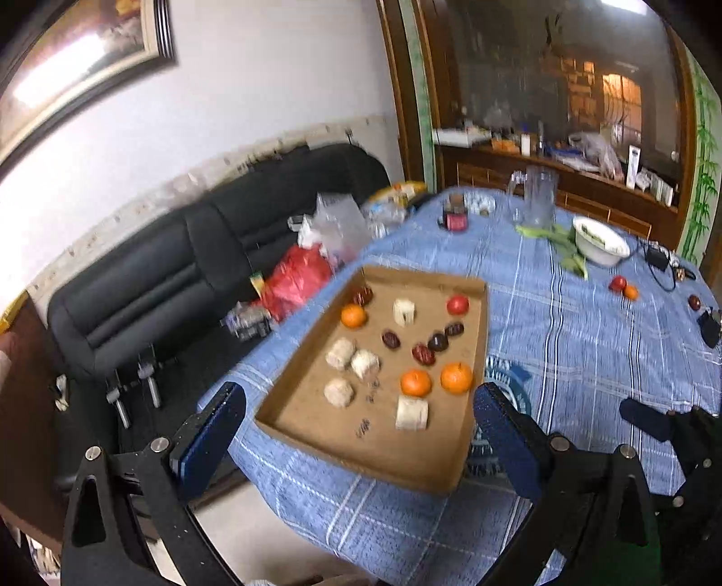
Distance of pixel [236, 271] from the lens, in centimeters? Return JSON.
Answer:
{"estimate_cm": 101.5}
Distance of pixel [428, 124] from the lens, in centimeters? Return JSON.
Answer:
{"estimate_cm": 130.8}
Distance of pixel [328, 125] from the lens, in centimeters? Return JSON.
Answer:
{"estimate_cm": 130.2}
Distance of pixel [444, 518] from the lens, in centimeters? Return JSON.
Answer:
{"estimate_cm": 18.4}
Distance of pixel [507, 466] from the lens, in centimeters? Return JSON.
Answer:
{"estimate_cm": 7.0}
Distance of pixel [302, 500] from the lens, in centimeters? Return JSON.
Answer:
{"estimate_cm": 21.3}
